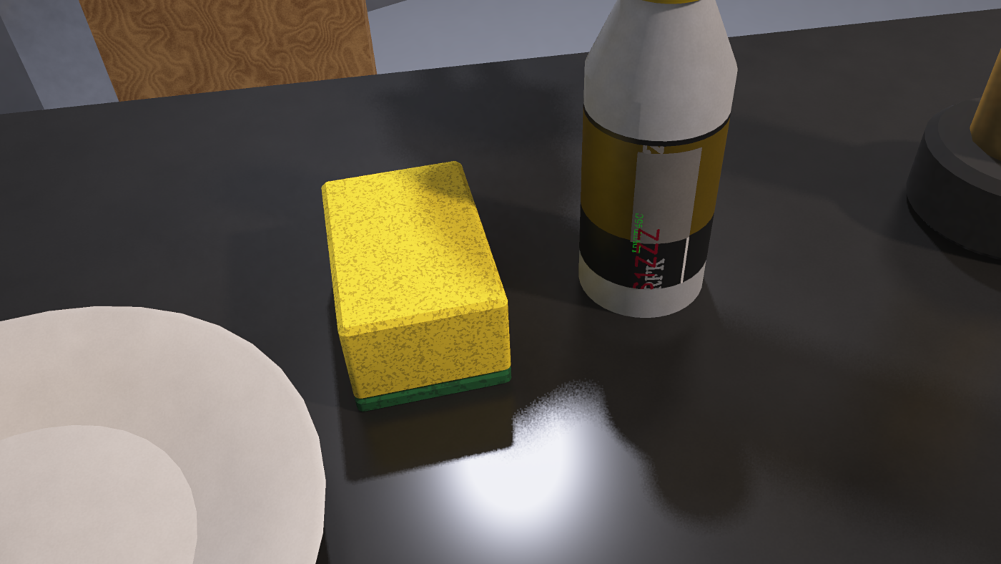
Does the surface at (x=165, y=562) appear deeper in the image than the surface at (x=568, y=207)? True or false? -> False
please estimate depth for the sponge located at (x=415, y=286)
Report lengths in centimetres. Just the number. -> 28
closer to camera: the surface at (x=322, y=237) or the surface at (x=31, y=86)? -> surface at (x=322, y=237)
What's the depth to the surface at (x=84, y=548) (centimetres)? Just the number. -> 25
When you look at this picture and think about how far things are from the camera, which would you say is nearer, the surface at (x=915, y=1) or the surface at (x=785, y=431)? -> surface at (x=785, y=431)
